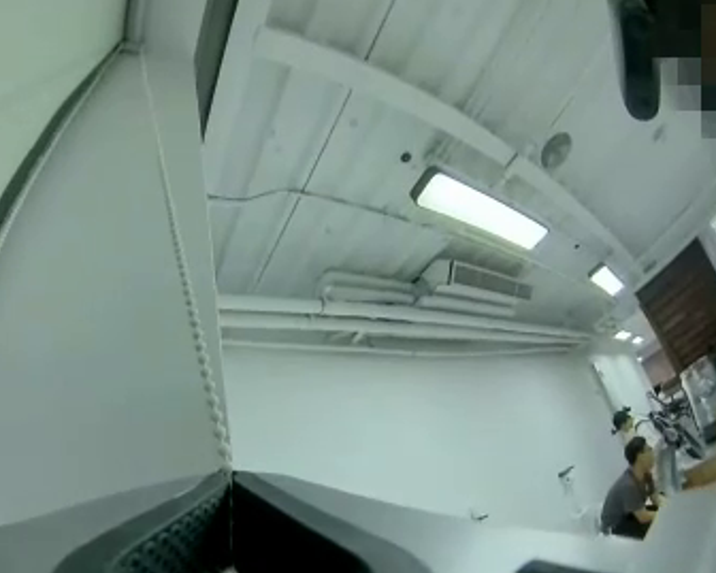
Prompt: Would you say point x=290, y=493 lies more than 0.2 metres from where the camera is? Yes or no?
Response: No

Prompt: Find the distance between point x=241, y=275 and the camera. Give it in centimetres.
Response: Around 200.9 centimetres

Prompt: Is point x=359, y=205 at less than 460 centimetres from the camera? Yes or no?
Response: Yes

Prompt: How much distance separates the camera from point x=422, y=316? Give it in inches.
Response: Around 101.7 inches

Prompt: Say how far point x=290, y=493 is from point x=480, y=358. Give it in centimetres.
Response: Around 372.7 centimetres

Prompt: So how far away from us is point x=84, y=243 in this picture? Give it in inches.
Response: Around 9.2 inches

